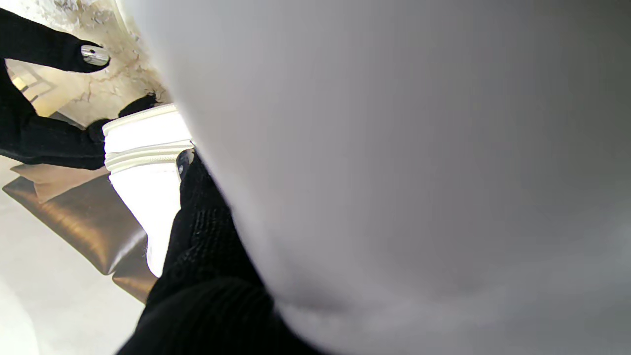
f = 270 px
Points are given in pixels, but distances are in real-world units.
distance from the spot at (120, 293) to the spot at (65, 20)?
392 millimeters

